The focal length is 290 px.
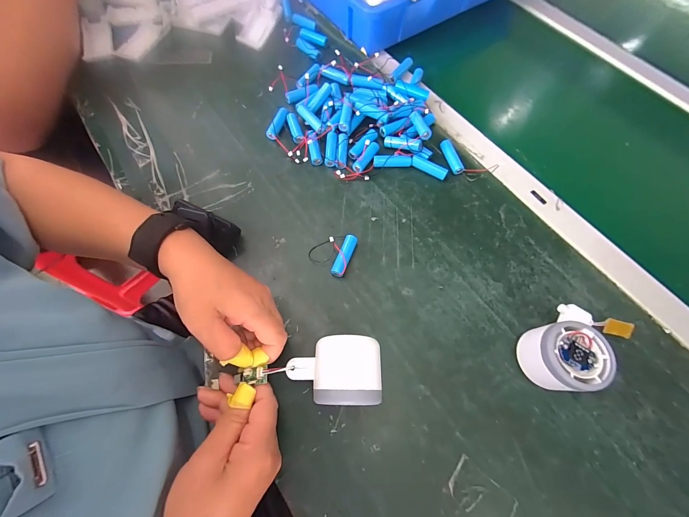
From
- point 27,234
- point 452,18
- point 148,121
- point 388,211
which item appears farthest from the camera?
point 452,18

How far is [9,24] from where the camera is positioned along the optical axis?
36.5 cm

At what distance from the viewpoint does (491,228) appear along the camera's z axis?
36.0 cm

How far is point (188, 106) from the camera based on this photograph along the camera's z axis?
41.5cm

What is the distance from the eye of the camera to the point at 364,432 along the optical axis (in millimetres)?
271

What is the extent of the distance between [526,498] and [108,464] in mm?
332

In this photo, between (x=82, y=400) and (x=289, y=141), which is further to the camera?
(x=289, y=141)

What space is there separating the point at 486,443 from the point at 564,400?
0.299 feet

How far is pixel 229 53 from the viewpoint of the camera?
1.514 ft

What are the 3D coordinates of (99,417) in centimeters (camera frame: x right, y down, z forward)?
(-17.3, 11.2, 20.5)

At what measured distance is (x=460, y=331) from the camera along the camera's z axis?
31.0cm

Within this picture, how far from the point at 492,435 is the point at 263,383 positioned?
21.9 centimetres

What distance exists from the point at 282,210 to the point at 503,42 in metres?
0.574

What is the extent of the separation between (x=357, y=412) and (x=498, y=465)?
135mm

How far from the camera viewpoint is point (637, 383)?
0.967 ft

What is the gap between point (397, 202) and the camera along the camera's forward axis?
1.212 ft

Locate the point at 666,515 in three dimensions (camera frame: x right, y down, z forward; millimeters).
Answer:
(278, 222, 252)

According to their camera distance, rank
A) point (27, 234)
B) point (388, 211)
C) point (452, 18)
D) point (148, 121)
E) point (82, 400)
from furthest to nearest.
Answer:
point (452, 18) → point (148, 121) → point (388, 211) → point (27, 234) → point (82, 400)

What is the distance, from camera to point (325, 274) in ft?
1.082

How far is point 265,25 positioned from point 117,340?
0.512 metres

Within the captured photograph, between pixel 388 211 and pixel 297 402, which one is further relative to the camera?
pixel 388 211

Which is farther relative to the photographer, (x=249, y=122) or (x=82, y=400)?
(x=249, y=122)

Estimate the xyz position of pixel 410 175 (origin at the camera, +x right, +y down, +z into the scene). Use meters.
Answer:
(0.087, -0.110, 0.385)
